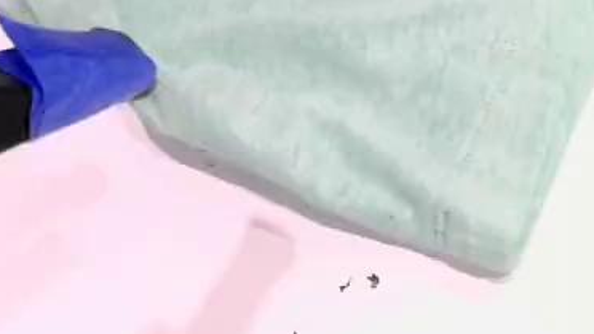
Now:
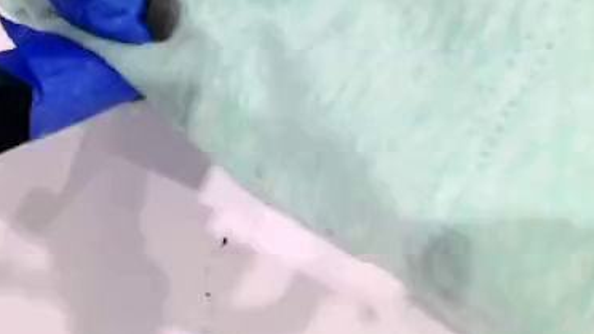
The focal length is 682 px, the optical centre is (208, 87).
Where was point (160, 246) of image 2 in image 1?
[244, 293]
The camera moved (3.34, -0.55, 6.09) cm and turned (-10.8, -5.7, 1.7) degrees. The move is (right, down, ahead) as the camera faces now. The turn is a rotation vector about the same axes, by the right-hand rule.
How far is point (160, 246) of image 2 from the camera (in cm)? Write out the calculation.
Same point in image 1: (244, 293)
Lens distortion: too large to triangulate
Depth by eye ≈ 10.6 cm
